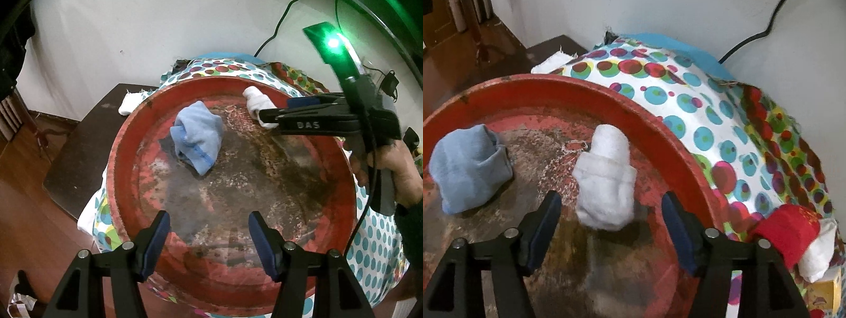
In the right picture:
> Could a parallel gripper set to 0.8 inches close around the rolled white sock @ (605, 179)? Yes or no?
no
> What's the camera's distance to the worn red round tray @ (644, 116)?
Close to 6.1 inches.
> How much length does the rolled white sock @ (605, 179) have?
Roughly 2.9 inches at its longest.
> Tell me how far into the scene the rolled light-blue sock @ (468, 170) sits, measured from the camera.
It's roughly 4.6 inches from the lens.
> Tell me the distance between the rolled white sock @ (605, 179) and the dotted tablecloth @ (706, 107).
Estimated: 5.5 inches.
